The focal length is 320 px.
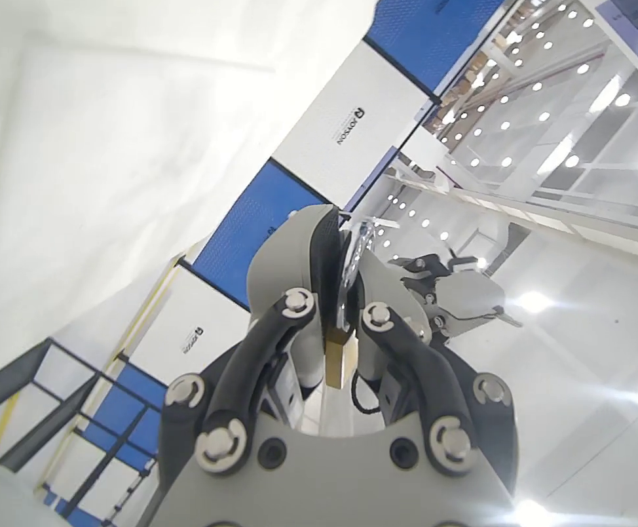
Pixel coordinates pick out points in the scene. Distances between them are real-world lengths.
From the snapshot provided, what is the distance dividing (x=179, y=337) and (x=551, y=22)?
42.165ft

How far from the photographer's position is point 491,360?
8.427 m

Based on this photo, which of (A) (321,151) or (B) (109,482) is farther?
(B) (109,482)

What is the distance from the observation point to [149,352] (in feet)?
13.273

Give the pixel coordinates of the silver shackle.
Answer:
[356,255]

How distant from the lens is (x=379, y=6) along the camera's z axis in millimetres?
2450

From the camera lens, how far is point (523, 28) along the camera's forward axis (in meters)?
8.423

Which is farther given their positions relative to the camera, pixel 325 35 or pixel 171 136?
pixel 325 35

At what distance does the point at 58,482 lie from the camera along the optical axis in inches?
189.01

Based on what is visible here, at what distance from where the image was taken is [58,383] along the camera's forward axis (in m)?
2.619

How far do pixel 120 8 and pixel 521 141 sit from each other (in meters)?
11.059

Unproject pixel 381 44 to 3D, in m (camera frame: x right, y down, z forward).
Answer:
(0.544, -1.934, 2.548)

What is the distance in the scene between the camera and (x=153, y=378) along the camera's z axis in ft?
13.044

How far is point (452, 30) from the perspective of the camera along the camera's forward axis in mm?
2440

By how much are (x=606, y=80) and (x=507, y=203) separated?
395.6cm

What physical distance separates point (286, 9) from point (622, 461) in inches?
338.93

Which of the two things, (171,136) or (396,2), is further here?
(396,2)

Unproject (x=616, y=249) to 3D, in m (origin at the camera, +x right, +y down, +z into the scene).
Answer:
(6.653, -0.269, 6.229)
